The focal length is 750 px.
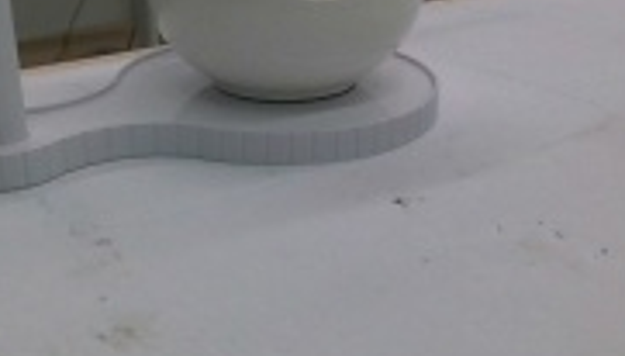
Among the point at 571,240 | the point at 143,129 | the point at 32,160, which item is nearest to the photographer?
the point at 571,240

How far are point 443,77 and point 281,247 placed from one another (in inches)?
8.70

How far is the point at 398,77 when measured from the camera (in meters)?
0.401

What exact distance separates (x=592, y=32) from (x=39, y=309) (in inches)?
18.03

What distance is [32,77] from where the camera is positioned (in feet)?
1.370

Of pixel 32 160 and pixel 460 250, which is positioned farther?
pixel 32 160

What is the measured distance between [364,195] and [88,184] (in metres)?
0.114

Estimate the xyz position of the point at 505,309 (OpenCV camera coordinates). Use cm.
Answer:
(5.8, 4.0, 23.6)

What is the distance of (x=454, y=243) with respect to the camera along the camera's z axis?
271 millimetres

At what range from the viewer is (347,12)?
0.323m

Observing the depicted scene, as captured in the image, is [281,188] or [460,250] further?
[281,188]

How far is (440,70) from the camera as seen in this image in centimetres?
45.9

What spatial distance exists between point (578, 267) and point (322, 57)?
0.140m

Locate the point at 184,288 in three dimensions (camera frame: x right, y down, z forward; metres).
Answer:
(-0.041, 0.035, 0.239)

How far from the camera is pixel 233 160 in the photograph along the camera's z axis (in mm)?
329

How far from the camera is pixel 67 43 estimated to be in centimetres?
197.7

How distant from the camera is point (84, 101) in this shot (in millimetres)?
355

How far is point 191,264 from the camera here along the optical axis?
0.830 ft

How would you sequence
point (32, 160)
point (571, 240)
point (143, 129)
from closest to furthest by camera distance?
point (571, 240) < point (32, 160) < point (143, 129)

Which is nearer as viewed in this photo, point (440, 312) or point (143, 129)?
point (440, 312)

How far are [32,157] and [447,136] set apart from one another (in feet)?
0.623

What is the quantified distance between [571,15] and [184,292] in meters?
0.462

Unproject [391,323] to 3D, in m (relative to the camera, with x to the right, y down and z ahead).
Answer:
(0.023, 0.043, 0.227)
